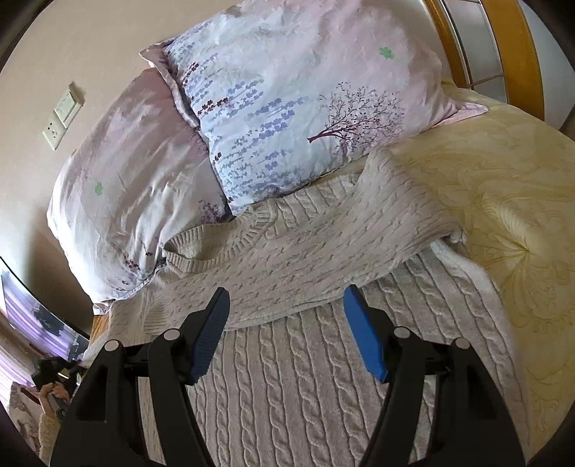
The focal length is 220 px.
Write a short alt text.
Robot gripper over a beige knit on a bed with floral pillows.
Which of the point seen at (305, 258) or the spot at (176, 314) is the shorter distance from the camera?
The point seen at (305, 258).
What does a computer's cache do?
It keeps frequently used data close at hand so it can be accessed faster.
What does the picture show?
A dark two-fingered gripper reaches toward a beige cable-knit item spread on a bed, with two patterned pillows against the wall behind it.
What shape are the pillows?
They are roughly rectangular, with soft, puffy sides.
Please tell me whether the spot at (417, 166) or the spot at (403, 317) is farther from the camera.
The spot at (417, 166).
